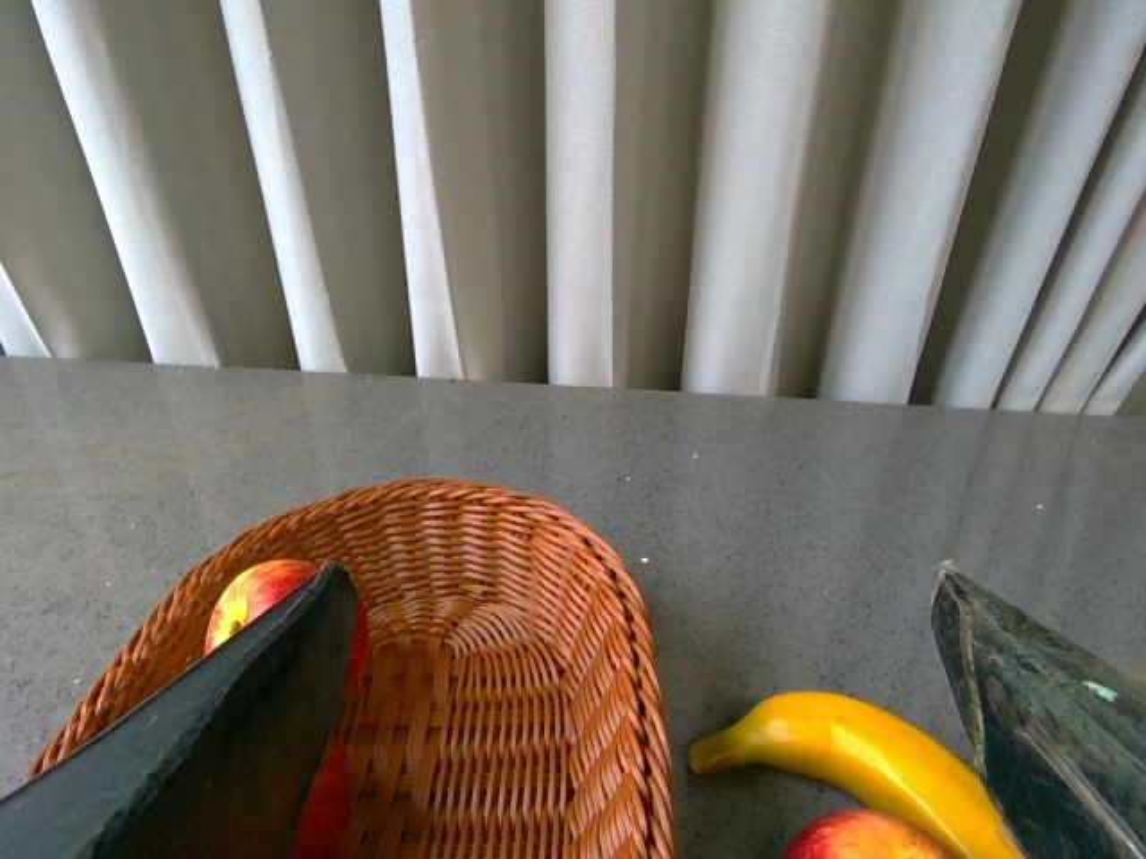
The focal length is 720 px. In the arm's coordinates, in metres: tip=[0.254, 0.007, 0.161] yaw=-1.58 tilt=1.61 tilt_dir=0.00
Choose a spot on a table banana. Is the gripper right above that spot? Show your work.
Table banana: at (858, 761)
Spot straight below the gripper: below the picture
Offset right in the picture ≈ 0.126 m
Offset up in the picture ≈ 0.134 m
Picture right, in the arm's axes = (cos(yaw), sin(yaw)) = (cos(-1.58), sin(-1.58)) = (-0.009, -1.000)
Picture up, in the arm's axes = (-sin(yaw), cos(yaw)) = (1.000, -0.009)
Move = offset right · picture right + offset up · picture up = 0.126 · (-0.009, -1.000) + 0.134 · (1.000, -0.009) = (0.133, -0.127) m
New position = tip + move = (0.254, 0.007) + (0.133, -0.127) = (0.387, -0.120) m
Length of the move = √(0.133² + (-0.127)²) = 0.184 m
Lined up (within 0.02 m)? 0.184 ≥ 0.02, so no
